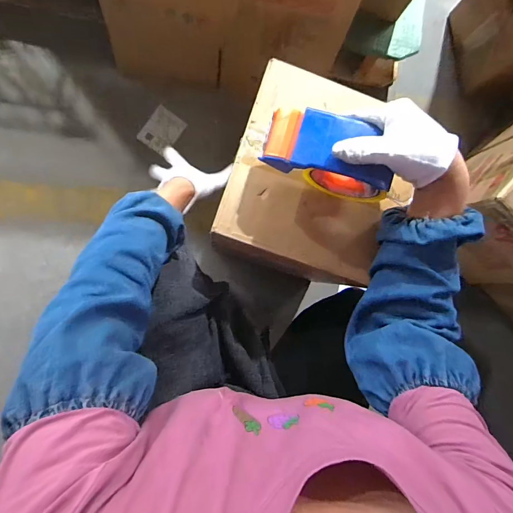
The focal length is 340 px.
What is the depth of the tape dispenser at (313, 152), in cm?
37.7
